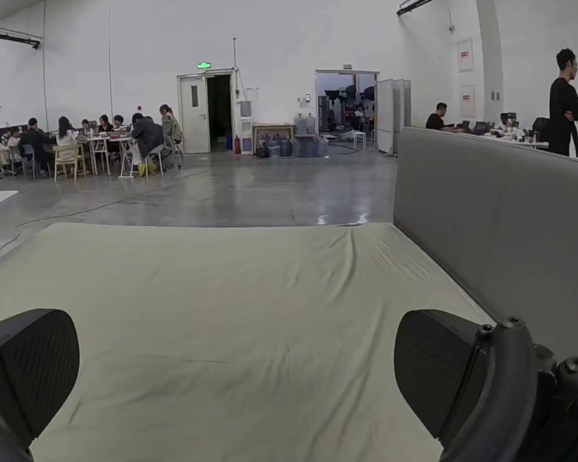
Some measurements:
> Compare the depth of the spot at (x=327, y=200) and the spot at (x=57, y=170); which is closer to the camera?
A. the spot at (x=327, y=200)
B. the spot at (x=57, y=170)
A
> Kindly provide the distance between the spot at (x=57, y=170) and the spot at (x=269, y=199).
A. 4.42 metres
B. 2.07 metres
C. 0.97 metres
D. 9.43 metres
A
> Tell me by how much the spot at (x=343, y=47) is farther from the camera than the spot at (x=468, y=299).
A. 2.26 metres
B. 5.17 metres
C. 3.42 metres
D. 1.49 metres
B
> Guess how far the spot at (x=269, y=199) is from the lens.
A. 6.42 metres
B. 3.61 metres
B
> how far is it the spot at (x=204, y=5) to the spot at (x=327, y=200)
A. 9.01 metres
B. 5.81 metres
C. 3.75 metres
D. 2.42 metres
B
